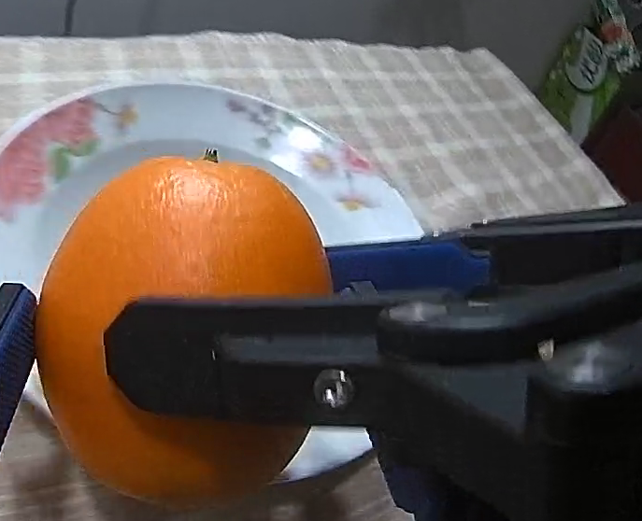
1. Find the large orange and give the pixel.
181,234
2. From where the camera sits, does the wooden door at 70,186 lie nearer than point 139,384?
not in frame
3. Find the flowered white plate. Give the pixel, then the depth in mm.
163,122, 240 mm
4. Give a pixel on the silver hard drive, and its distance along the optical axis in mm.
can't see any silver hard drive
